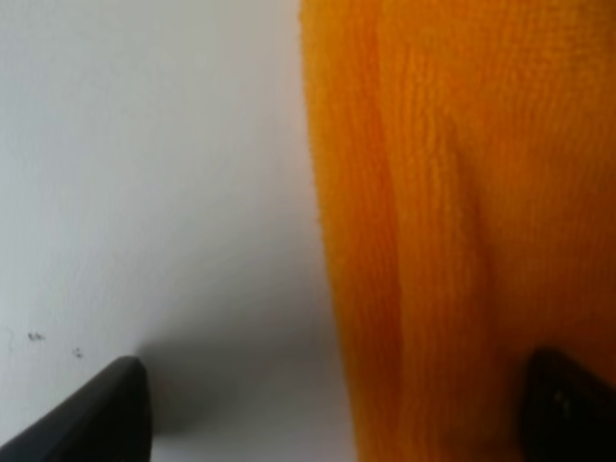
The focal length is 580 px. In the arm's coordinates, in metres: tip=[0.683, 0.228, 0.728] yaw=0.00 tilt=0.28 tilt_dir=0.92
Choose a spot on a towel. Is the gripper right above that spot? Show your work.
Towel: at (463, 115)
Where the gripper would land: (329, 376)
Gap right in the picture ≈ 0.022 m
Gap up in the picture ≈ 0.053 m
Picture right, in the arm's axes = (cos(yaw), sin(yaw)) = (cos(0.00), sin(0.00)) = (1.000, 0.000)
Picture up, in the arm's axes = (-sin(yaw), cos(yaw)) = (0.000, 1.000)
Move = gap right × picture right + gap up × picture up = 0.022 × (1.000, 0.000) + 0.053 × (0.000, 1.000) = (0.022, 0.053) m
New position = tip + move = (0.683, 0.228) + (0.022, 0.053) = (0.705, 0.281) m
Distance to move = √(0.022² + 0.053²) = 0.057 m
Lined up (within 0.02 m)? 0.057 ≥ 0.02, so no
